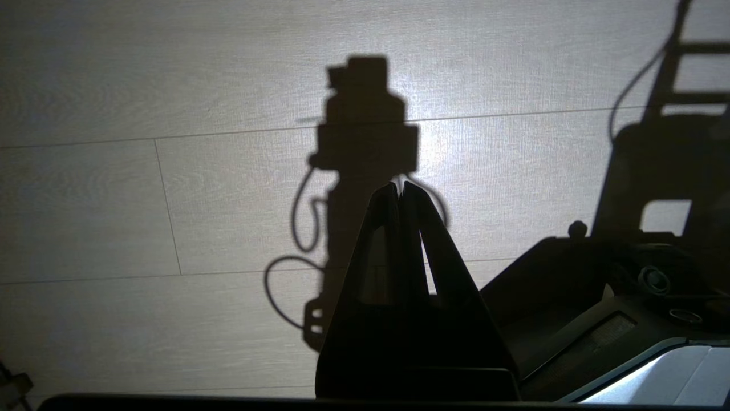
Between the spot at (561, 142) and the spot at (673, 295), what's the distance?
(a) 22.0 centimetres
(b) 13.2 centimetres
a
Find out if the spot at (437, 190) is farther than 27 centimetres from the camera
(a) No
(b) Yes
b
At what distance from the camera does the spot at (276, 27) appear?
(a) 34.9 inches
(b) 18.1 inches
b
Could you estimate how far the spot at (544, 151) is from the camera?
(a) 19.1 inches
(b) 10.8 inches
a
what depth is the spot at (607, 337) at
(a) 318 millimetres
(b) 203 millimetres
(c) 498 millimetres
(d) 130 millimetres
a
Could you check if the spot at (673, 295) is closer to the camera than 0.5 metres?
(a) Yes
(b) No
a
